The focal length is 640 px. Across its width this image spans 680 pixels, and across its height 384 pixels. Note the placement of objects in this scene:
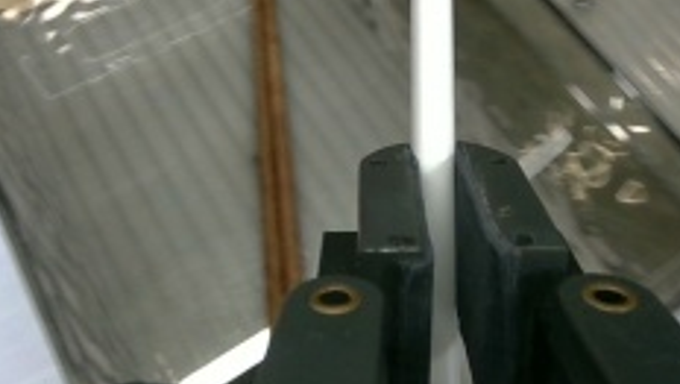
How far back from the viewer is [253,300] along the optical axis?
0.764 feet

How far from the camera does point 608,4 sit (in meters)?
0.293

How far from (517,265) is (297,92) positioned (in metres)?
0.211

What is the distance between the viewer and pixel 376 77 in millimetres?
273

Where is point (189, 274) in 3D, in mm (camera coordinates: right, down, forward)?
(-54, 29, 237)

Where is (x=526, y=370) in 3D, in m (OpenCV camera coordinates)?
(0.020, 0.019, 0.068)

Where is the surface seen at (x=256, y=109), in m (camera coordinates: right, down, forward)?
(-0.034, -0.035, 0.267)

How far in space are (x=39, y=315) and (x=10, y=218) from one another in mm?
29

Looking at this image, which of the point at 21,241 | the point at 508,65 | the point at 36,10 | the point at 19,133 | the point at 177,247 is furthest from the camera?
the point at 36,10

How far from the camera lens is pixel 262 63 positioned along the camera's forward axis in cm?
27.4

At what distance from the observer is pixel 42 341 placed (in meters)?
0.228

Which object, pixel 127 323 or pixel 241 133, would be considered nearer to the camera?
pixel 127 323

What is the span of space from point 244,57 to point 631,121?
164 millimetres

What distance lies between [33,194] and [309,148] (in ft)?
0.331

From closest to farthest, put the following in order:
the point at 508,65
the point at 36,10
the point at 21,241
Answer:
1. the point at 21,241
2. the point at 508,65
3. the point at 36,10

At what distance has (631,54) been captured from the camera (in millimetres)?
280

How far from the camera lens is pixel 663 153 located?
178 mm

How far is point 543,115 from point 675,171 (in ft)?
0.171

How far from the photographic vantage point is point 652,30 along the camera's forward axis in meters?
0.287

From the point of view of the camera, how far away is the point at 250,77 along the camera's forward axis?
27.4 centimetres

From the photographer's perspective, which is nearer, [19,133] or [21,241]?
[21,241]

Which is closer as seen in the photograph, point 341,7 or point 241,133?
point 241,133

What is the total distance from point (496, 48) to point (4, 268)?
0.194 m
